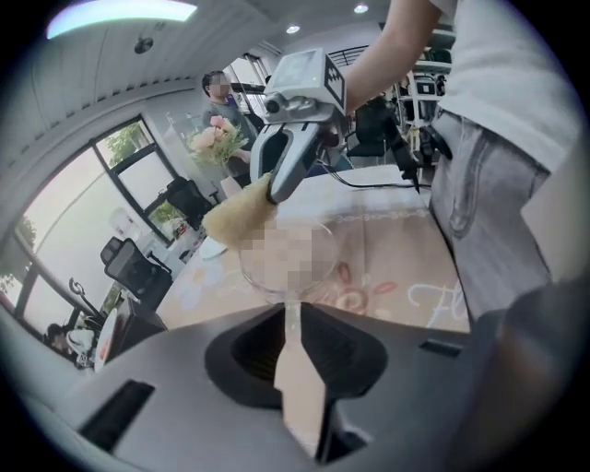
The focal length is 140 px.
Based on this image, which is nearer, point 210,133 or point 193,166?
point 210,133

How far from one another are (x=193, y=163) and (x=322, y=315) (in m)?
2.377

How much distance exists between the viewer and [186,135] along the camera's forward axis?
1.407 meters

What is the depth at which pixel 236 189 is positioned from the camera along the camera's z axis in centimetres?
40.8

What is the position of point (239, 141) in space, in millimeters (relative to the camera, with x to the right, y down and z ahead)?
(-167, -296, 372)

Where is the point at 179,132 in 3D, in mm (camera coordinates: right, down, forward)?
(-1547, -1417, 1316)

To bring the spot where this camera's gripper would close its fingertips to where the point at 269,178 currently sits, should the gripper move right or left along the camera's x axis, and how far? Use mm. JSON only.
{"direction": "left", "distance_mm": 34}

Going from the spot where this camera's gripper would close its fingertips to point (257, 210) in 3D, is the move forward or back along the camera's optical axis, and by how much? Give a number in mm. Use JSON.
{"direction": "forward", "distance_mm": 33}

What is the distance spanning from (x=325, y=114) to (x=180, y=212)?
8.219ft

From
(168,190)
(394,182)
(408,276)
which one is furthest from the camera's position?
(168,190)

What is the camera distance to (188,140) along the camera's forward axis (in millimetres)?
333

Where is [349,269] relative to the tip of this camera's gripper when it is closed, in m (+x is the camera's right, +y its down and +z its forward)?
(0.072, -0.006, 0.073)

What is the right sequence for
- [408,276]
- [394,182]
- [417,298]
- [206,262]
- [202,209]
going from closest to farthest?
1. [417,298]
2. [408,276]
3. [394,182]
4. [206,262]
5. [202,209]

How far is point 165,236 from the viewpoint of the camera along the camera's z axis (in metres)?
1.749

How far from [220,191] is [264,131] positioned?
2180mm

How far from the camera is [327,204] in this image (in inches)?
12.24

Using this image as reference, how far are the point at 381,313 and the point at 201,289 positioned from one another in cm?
33.4

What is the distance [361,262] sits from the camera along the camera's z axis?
183 millimetres

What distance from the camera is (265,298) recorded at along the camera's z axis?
0.659 feet

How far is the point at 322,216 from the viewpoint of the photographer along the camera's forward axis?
28.8cm

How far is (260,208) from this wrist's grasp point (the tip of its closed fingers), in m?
0.099

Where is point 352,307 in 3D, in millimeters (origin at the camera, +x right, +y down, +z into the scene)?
(71, 85, 147)

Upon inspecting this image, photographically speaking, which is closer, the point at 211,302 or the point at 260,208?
the point at 260,208

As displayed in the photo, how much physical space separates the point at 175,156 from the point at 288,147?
8.351 feet

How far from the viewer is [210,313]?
212mm

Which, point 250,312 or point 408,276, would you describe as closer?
point 250,312

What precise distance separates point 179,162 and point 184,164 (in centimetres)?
13.8
